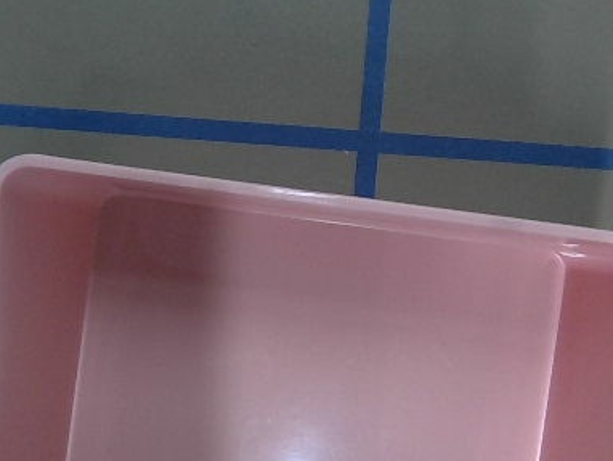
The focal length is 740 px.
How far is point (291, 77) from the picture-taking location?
1.150 feet

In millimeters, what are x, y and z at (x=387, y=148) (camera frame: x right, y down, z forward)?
(39, -39, 352)

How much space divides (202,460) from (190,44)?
0.648 ft

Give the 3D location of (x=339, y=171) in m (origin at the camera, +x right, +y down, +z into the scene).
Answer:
(0.016, -0.028, 0.353)

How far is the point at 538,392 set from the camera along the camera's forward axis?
354 millimetres

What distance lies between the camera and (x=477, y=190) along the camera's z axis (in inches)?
13.89

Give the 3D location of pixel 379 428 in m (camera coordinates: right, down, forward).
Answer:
(0.035, 0.094, 0.355)

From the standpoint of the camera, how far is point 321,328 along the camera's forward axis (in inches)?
13.89

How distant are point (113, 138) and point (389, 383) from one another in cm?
17.5

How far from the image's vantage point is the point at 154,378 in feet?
1.161

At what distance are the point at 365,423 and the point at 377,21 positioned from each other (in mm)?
191

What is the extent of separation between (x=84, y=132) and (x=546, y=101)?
220mm

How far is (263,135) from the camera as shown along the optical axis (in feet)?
1.154

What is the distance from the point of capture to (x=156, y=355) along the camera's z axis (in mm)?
353

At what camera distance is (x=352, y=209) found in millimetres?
250

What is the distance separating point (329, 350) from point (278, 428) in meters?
0.044

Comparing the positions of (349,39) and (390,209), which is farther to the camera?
(349,39)

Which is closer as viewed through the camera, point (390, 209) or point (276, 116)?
point (390, 209)

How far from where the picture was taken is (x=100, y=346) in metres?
0.353

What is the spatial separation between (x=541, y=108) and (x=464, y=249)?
0.077 metres

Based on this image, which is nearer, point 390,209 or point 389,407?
point 390,209
